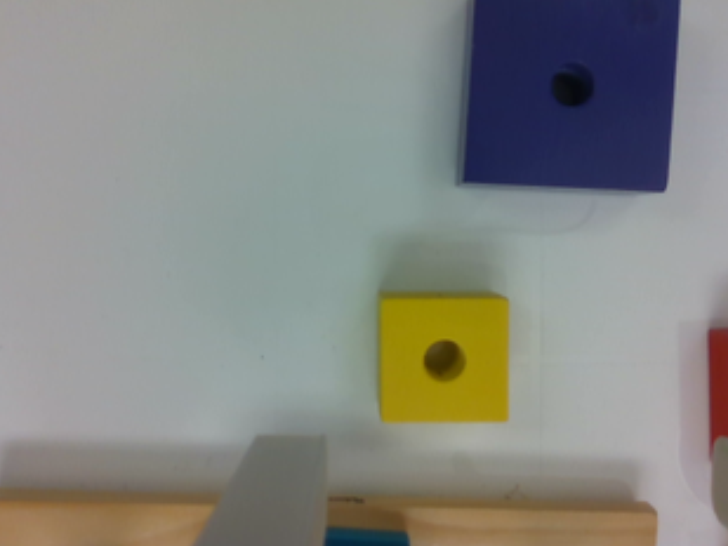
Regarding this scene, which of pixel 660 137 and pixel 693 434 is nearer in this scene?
pixel 660 137

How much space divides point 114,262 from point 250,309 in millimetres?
57

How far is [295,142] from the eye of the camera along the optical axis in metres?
0.29

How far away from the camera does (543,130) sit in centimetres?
26.2

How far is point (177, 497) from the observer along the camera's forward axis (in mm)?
284

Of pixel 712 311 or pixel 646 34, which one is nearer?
pixel 646 34

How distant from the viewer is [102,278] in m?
0.29

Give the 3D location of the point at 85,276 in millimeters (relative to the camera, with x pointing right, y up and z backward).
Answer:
(-109, -1, -286)

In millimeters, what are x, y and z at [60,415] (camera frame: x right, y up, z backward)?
(-120, -56, -288)

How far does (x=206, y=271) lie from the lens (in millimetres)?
288

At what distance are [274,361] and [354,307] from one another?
1.52 inches

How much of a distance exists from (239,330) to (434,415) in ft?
0.28

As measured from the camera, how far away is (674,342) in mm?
293

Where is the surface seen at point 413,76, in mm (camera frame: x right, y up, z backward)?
(20, 78, -287)

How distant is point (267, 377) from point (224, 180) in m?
0.08

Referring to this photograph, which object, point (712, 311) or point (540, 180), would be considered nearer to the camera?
point (540, 180)

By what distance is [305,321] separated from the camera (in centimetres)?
28.9

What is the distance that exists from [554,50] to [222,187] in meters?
0.14

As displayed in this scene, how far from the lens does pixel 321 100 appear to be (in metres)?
0.29

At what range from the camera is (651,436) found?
294 millimetres

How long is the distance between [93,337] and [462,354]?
0.14 meters
